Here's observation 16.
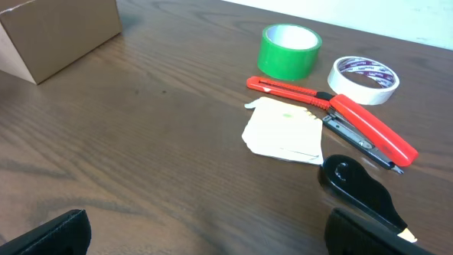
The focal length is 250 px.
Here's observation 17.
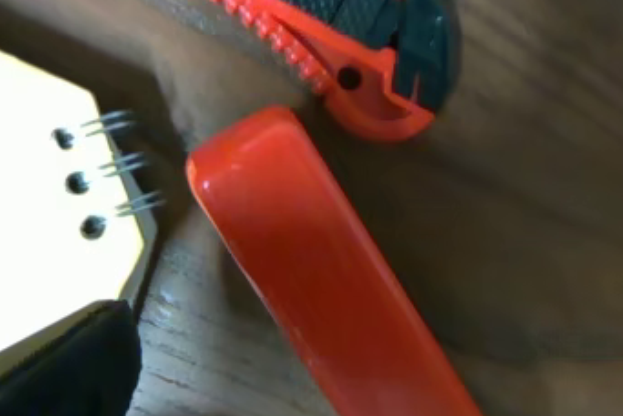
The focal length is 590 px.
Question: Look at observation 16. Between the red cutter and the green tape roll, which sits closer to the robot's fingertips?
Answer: The red cutter.

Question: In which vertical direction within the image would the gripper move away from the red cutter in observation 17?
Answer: Down.

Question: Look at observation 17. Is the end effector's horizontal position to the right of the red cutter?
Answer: Yep.

